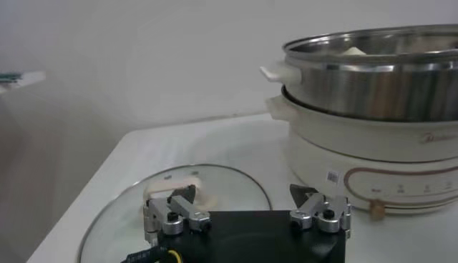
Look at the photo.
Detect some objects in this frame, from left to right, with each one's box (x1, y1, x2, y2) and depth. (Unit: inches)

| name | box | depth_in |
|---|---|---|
| glass pot lid | [78, 164, 271, 263] | 13.9 |
| stainless steel steamer pot | [261, 25, 458, 122] | 9.1 |
| white electric cooker | [266, 92, 458, 219] | 11.3 |
| white food piece | [341, 46, 366, 56] | 16.2 |

